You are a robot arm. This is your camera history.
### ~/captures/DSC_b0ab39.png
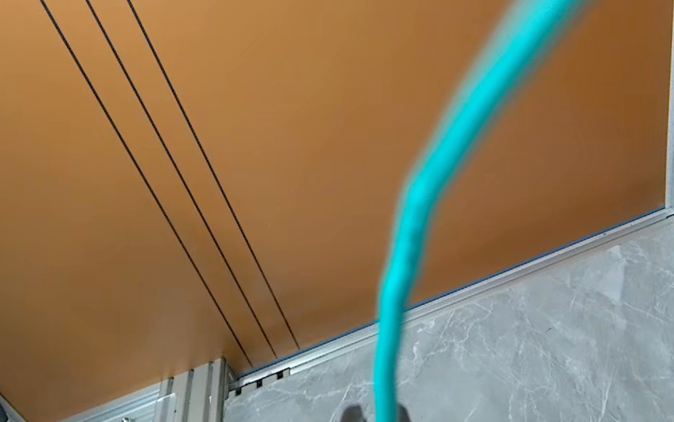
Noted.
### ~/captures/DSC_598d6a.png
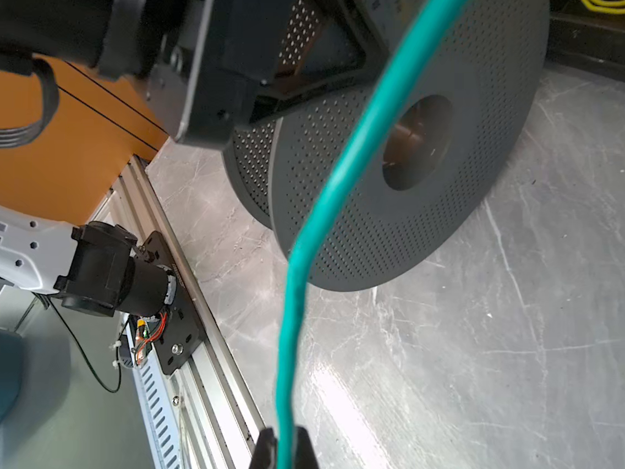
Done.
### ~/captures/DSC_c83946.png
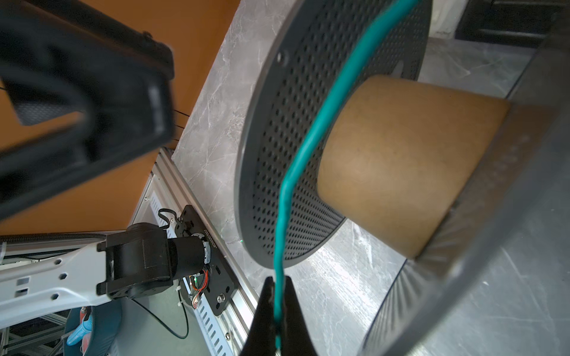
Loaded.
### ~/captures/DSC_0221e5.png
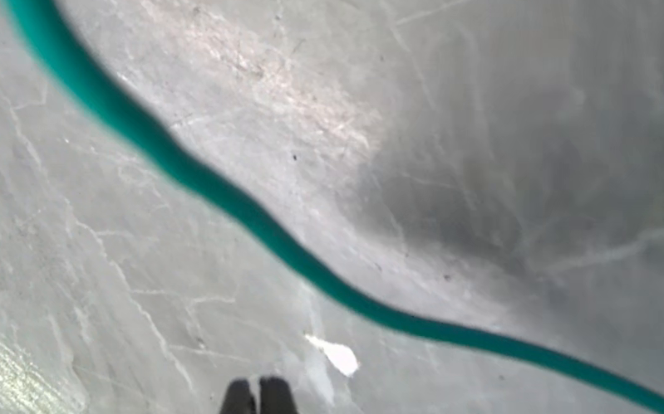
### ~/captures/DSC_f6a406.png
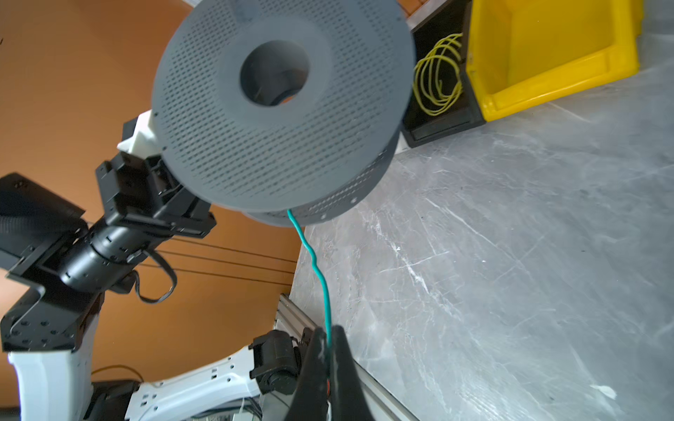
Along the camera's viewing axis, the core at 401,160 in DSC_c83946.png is 86 mm out.
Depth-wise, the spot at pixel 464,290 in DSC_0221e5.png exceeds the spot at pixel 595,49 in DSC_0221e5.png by 28 mm.
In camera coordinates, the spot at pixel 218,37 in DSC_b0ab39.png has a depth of 501 mm.
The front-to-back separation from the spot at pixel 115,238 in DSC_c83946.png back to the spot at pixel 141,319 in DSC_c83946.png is 210 mm.
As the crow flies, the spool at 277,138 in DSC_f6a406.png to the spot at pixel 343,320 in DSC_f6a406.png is 417 mm.
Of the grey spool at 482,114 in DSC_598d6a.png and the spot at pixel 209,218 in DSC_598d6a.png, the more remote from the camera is the spot at pixel 209,218 in DSC_598d6a.png.
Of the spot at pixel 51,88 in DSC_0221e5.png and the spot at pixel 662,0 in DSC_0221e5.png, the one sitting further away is the spot at pixel 51,88 in DSC_0221e5.png.
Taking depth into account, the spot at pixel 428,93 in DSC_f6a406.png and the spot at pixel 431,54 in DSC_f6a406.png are 57 mm apart.
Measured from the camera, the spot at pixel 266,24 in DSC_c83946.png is 369 mm away.
